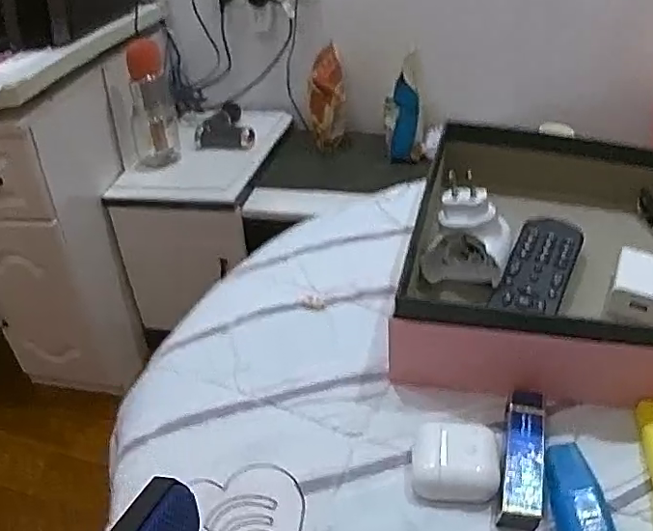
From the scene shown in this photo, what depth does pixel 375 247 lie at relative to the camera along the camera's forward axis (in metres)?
0.428

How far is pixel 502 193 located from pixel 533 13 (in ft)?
2.698

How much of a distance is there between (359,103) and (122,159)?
0.534 meters

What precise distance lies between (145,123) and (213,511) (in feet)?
3.308

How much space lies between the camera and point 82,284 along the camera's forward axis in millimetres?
1102

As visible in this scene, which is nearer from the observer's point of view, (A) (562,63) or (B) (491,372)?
(B) (491,372)

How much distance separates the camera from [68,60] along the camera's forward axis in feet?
3.148

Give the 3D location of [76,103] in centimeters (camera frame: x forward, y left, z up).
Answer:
(100.9, 47.1, 29.9)

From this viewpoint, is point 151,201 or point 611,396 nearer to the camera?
point 611,396

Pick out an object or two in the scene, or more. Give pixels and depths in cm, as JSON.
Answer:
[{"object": "remote", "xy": [539, 265], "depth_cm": 36.8}, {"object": "pink box", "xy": [607, 363], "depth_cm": 28.0}, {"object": "white earbud case", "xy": [452, 461], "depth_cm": 26.0}, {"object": "white adapter", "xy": [642, 286], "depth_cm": 33.7}, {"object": "shiny slim box", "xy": [524, 471], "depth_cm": 25.6}]

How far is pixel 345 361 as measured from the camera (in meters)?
0.339

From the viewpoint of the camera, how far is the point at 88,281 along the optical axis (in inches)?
44.04

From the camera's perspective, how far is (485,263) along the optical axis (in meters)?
0.364

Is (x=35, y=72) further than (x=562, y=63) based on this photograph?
No

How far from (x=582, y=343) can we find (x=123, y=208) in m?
1.017

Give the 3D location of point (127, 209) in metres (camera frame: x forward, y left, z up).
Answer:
(1.131, 0.396, 0.112)

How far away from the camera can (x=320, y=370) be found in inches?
13.13

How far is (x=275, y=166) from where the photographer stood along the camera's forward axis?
1224mm
